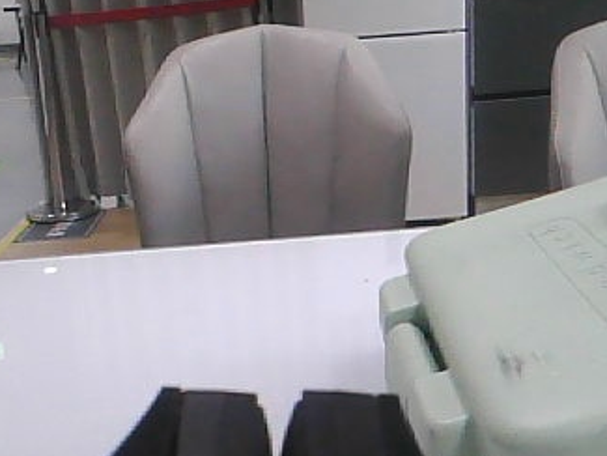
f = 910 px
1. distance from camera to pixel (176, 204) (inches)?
64.3 inches
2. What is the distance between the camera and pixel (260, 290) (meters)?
0.821 meters
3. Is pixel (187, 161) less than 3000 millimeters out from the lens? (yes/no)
yes
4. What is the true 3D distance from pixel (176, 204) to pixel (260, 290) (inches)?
33.1 inches
